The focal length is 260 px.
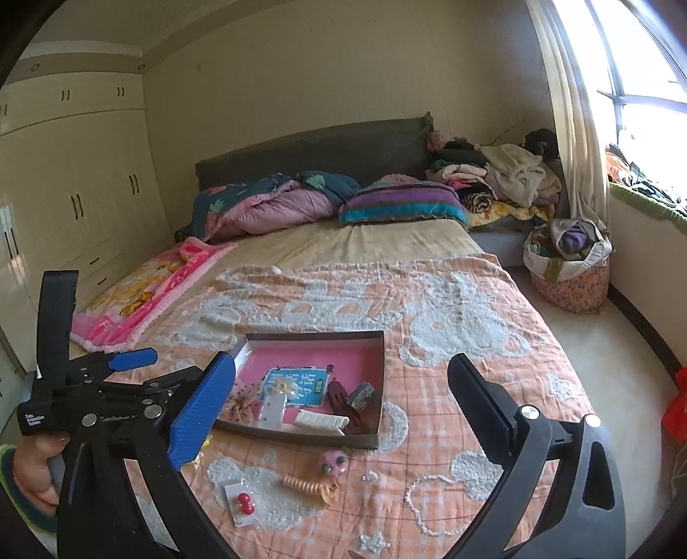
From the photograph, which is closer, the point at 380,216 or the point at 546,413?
the point at 546,413

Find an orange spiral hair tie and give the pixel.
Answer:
(307, 484)

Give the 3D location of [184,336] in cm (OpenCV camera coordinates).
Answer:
(-43.0, 15.0, 62.4)

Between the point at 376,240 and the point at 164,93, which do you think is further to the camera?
the point at 164,93

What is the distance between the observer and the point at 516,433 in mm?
61

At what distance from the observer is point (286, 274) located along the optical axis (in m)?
0.85

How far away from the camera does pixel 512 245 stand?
139.5 cm

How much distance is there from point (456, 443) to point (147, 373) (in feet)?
2.18

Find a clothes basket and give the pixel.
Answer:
(569, 267)

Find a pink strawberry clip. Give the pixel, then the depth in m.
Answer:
(333,461), 0.277 m

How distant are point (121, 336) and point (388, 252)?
3.253 feet

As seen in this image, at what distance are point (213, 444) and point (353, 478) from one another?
22.9 cm

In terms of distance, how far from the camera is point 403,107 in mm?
1828

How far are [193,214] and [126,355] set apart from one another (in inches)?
59.46

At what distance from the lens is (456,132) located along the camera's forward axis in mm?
1817

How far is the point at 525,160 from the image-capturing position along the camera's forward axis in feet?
4.24

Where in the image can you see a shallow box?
[373, 430]

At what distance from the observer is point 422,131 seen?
1.77 metres

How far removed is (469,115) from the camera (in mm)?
1726

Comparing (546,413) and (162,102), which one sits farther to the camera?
(162,102)

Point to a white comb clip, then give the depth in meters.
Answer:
(320, 420), 0.326 meters

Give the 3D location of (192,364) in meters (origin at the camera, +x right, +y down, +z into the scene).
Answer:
(-0.342, 0.188, 0.515)
